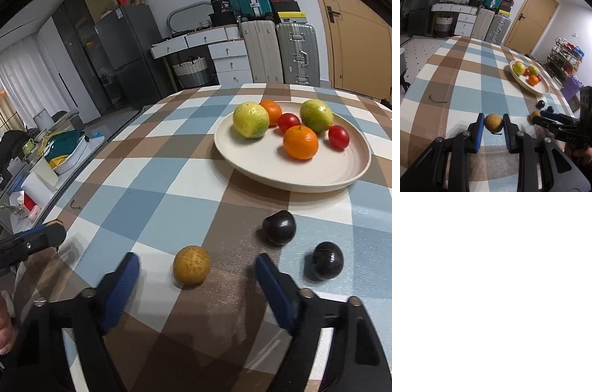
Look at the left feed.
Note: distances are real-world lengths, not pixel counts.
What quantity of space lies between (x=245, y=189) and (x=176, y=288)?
0.370 feet

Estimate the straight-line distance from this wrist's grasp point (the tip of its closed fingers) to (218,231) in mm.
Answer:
38

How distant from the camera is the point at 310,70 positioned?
1089 millimetres

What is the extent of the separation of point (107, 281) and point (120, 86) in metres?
2.738

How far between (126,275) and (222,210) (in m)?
0.106

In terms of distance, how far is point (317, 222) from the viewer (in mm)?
133

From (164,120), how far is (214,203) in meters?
0.268

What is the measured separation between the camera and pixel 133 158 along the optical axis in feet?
0.953

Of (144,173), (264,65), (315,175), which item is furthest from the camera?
(264,65)

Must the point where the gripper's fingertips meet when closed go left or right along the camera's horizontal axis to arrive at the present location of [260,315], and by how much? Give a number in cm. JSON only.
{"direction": "right", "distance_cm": 4.2}

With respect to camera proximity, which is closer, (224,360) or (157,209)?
(224,360)

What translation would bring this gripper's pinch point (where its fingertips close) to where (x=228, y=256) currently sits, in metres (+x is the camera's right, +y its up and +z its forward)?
(0.024, -0.002, 0.012)

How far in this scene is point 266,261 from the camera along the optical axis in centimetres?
10.1

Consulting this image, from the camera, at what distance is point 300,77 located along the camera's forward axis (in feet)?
3.903

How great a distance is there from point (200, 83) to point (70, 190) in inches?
71.94

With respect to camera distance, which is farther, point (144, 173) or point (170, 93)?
point (170, 93)

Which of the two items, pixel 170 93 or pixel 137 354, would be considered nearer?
pixel 137 354

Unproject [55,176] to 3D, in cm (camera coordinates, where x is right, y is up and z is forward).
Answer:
(-54.8, 8.6, 57.0)

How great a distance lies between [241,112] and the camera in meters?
0.204

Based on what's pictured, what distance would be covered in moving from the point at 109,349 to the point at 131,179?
0.210 m

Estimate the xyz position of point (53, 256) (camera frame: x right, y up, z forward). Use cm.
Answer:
(-20.0, -8.1, 19.2)

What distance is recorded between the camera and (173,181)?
21.9 centimetres

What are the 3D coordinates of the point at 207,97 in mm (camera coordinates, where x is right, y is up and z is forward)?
(27, 246, 416)

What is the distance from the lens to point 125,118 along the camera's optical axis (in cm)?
214.1

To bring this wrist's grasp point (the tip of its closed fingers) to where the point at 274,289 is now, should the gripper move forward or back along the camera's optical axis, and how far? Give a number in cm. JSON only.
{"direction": "back", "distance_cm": 4.7}

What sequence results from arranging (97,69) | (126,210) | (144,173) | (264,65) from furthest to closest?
1. (97,69)
2. (264,65)
3. (144,173)
4. (126,210)

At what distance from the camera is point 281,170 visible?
0.590 ft
